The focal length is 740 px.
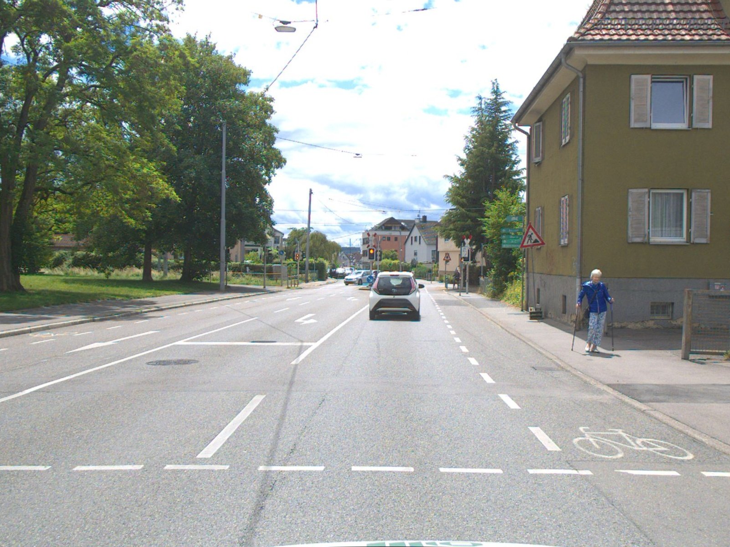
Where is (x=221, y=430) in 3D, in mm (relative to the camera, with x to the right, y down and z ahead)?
(-1382, 1435, 7121)

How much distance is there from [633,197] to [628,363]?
715 cm

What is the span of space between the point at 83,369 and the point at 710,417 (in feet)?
29.3

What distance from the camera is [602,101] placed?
18446 millimetres

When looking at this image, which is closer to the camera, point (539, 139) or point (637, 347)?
point (637, 347)

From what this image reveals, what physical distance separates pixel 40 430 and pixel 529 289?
2245 centimetres

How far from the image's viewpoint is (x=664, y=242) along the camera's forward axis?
60.4ft

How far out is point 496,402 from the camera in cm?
884

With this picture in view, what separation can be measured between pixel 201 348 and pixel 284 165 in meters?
41.0

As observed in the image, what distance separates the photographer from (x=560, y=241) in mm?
21690

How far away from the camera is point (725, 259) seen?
18.3 m

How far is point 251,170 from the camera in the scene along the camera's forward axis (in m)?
49.2

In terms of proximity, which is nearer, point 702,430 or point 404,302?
point 702,430

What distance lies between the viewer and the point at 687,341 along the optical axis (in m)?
16.0

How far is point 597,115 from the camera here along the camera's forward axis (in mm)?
18491

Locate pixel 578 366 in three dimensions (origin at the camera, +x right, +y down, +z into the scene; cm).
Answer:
(359, 149, 1229)

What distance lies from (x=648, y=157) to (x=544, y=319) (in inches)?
252

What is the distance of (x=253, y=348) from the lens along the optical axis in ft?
47.8

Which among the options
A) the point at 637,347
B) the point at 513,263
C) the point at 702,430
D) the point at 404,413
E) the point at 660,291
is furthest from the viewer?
the point at 513,263

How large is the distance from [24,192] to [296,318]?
14.2m

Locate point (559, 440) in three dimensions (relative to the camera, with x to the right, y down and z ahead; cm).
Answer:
(183, 149, 687)

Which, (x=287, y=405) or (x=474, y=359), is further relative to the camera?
(x=474, y=359)

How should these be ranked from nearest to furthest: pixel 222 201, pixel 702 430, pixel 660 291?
1. pixel 702 430
2. pixel 660 291
3. pixel 222 201
